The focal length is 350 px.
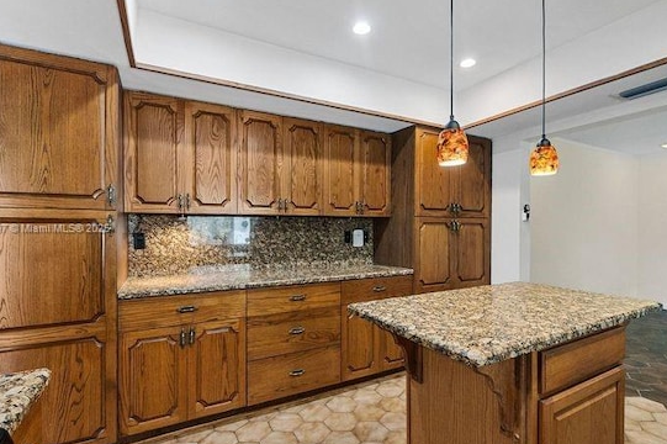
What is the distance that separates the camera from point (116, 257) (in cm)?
211

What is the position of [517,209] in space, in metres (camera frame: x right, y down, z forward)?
(1.80, -0.12, 3.40)

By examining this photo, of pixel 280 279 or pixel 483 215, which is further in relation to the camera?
pixel 483 215

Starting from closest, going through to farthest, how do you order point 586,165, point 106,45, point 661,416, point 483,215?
point 106,45 < point 661,416 < point 483,215 < point 586,165

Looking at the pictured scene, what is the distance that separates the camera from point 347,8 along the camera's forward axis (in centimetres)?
211

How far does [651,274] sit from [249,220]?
631 centimetres

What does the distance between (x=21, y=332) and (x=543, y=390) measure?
2452mm

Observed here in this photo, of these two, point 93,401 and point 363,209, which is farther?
point 363,209

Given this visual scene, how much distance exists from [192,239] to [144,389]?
1128 mm

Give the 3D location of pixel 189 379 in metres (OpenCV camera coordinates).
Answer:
(-0.92, 1.01, 2.27)

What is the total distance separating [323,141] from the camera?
3089mm

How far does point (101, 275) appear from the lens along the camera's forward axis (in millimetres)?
2058

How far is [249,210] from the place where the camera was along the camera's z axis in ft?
9.13

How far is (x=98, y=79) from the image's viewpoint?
6.81ft

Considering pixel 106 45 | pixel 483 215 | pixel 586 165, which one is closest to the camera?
pixel 106 45

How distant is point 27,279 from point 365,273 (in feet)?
7.02

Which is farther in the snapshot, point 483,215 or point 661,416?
point 483,215

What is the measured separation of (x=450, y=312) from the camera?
144 cm

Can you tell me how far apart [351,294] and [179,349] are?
50.4 inches

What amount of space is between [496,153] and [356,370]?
256 cm

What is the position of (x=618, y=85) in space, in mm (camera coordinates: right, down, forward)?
(1881, -896, 2291)

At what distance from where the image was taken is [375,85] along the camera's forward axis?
115 inches

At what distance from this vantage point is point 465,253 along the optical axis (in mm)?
3497
